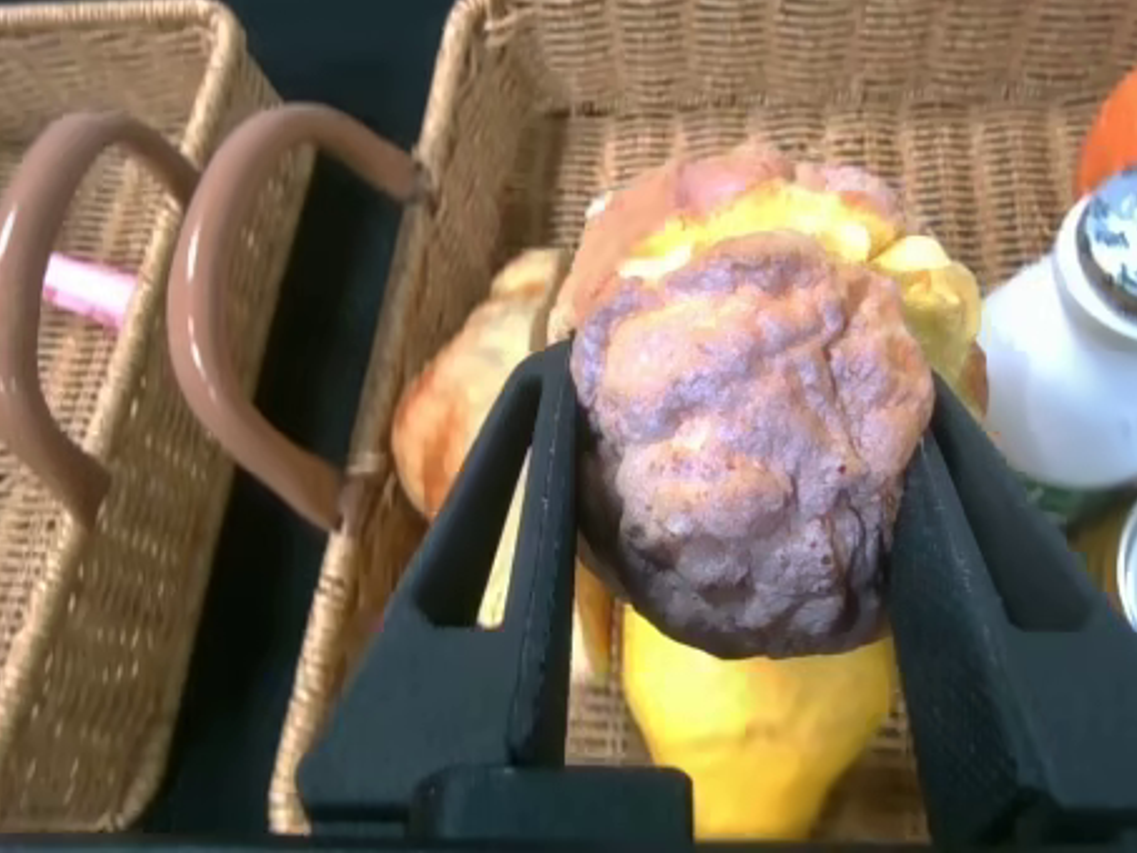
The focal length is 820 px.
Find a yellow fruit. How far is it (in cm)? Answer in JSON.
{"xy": [761, 726], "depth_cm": 18.7}
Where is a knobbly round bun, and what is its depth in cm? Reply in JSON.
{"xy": [751, 375], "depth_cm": 9.4}
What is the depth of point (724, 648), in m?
0.102
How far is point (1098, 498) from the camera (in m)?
0.176
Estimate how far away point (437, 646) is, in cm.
7.5
